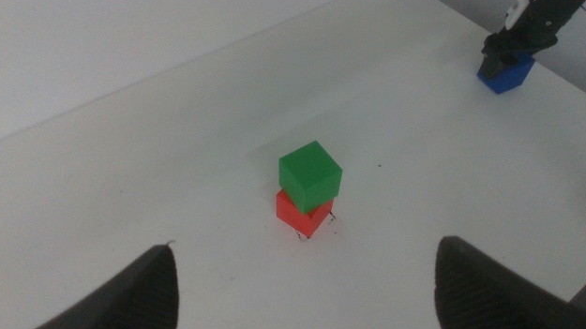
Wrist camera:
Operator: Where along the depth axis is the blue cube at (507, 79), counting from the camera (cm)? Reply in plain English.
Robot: The camera is 65.1 cm from the blue cube at (507, 79).
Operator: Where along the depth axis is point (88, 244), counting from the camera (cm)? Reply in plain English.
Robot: Point (88, 244) sits about 51.1 cm away.
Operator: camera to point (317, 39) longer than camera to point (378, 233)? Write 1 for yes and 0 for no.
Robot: 1
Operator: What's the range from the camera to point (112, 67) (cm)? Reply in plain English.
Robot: About 64.5 cm from the camera.
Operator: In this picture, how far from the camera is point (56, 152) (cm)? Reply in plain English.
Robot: 59.6 cm or so.
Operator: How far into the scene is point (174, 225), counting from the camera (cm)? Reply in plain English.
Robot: 52.9 cm or so.
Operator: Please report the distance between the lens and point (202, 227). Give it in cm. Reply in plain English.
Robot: Close to 52.8 cm.
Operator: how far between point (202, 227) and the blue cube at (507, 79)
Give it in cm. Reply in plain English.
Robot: I'd say 50.1 cm.
